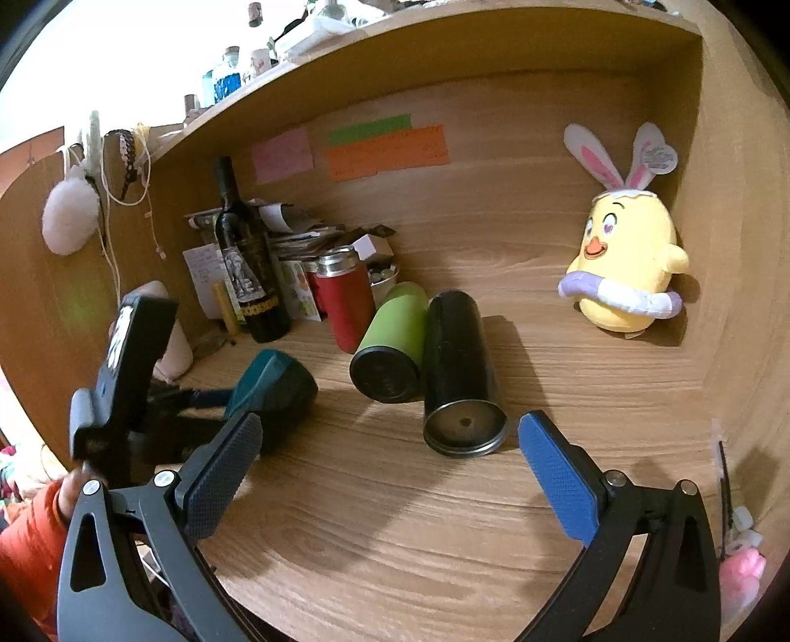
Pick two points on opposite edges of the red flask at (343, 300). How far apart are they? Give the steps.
Real span ≈ 6.0 cm
Edge pixels: (323, 306), (371, 294)
Span in pixels = √((371 − 323)² + (306 − 294)²) = 49 px
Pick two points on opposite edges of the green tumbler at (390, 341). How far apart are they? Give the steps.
Real span ≈ 5.9 cm
Edge pixels: (362, 339), (422, 344)
Span in pixels = √((422 − 362)² + (344 − 339)²) = 60 px
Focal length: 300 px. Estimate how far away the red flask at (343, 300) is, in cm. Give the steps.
Distance from the camera = focal length × real span ÷ span in pixels = 300 × 6.0 ÷ 49 = 36.7 cm
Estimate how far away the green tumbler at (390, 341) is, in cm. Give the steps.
Distance from the camera = focal length × real span ÷ span in pixels = 300 × 5.9 ÷ 60 = 29.5 cm
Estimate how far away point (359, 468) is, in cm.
23.0
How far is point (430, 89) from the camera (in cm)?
35.2
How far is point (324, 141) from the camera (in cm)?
45.4
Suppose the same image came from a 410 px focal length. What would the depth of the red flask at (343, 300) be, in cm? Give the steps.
Distance from the camera = focal length × real span ÷ span in pixels = 410 × 6.0 ÷ 49 = 50.2 cm
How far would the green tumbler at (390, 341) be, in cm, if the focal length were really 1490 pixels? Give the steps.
Distance from the camera = focal length × real span ÷ span in pixels = 1490 × 5.9 ÷ 60 = 146.5 cm
